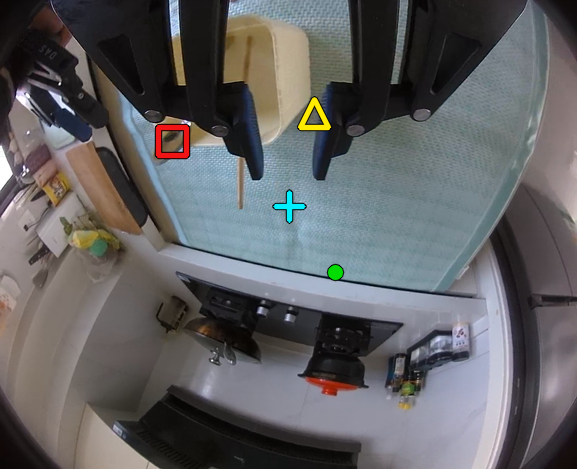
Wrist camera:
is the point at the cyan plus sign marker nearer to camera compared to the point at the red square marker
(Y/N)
N

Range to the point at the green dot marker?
52.9 cm

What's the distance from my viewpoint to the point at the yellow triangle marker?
28.1 cm

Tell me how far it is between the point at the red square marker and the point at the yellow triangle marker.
19.1 cm

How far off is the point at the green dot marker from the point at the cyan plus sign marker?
21.1 cm

